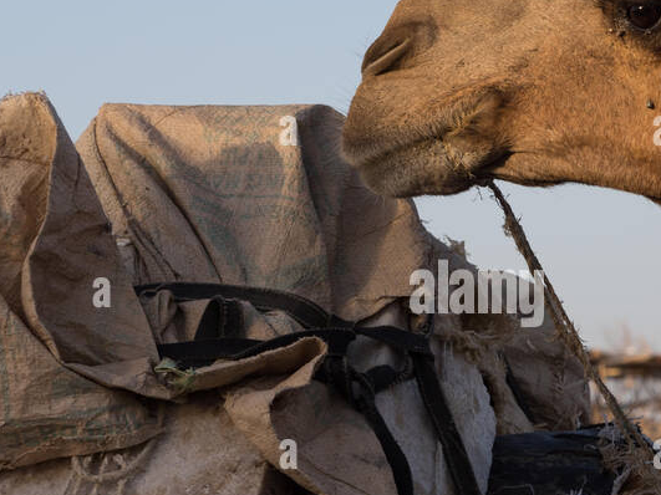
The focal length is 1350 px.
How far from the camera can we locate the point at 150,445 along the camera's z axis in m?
2.80

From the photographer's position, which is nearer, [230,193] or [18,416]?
[18,416]

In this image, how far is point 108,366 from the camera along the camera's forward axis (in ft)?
9.29

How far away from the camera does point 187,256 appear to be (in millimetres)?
3334

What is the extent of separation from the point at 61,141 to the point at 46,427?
1.92 feet

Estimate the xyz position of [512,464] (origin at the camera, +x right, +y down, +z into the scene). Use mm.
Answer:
(498, 597, 3665)

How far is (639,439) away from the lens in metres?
3.17

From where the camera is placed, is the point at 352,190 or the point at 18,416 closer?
the point at 18,416

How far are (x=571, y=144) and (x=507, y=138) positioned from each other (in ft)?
0.44

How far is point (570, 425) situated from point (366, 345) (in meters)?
1.55

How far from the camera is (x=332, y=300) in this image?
327 cm

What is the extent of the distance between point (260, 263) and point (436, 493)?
0.71 metres

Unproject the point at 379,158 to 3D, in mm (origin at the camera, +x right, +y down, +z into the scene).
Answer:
(103, -186, 2868)

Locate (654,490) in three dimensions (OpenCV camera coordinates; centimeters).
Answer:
(84, 63, 343)

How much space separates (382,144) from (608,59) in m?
0.50

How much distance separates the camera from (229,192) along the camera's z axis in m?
3.40

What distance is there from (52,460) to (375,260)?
95 cm

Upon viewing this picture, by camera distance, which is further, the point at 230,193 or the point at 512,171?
the point at 230,193

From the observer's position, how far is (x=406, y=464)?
2.83 m

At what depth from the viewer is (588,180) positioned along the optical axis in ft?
8.94

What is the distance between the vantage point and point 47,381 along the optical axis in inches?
109
